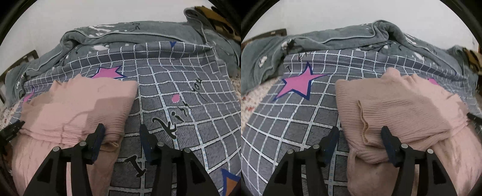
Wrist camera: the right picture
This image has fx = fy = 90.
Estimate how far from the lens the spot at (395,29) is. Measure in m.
From the lens, the spot at (395,29) is about 0.273 m away.
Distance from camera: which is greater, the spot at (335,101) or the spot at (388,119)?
Depth comparison of the spot at (335,101) and the spot at (388,119): the farther is the spot at (335,101).
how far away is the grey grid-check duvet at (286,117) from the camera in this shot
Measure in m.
The depth of the grey grid-check duvet at (286,117) is 0.126 m.
